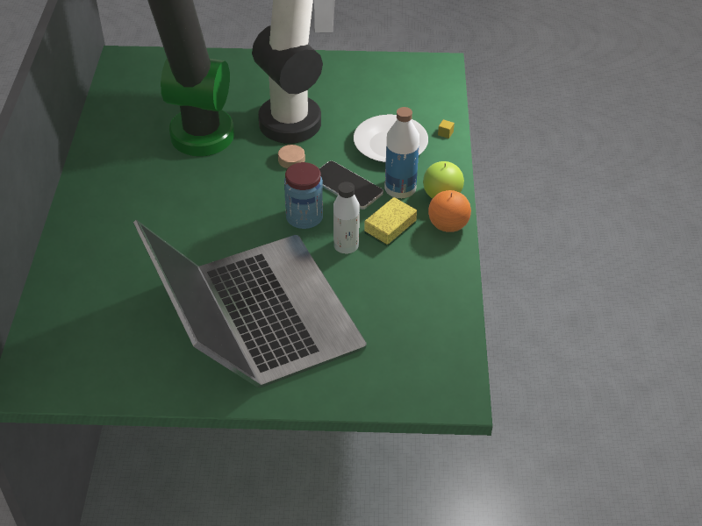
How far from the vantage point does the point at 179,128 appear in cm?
222.6

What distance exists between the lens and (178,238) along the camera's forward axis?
2.048 meters

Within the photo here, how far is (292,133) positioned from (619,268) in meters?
1.171

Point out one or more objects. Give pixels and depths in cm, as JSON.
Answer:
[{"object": "sponge", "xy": [390, 222], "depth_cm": 203.1}, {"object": "bottle", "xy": [346, 219], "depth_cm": 195.5}]

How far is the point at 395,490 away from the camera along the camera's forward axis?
2450 millimetres

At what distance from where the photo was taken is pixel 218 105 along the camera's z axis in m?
2.152

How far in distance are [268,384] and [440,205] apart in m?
0.496

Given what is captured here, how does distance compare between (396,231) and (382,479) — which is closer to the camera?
(396,231)

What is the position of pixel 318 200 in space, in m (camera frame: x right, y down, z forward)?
(-0.063, -0.121, 2.023)

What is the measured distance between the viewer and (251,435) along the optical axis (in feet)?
8.380

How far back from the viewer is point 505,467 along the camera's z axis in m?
2.494

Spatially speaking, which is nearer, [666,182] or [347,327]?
[347,327]

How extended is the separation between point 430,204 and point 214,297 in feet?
1.496

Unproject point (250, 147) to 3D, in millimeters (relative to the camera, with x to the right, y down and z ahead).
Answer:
(-214, -246, 2237)

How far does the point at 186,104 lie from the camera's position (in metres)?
2.147

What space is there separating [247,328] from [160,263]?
20.7cm

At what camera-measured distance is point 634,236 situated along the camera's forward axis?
303.7 cm

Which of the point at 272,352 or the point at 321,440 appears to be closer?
the point at 272,352
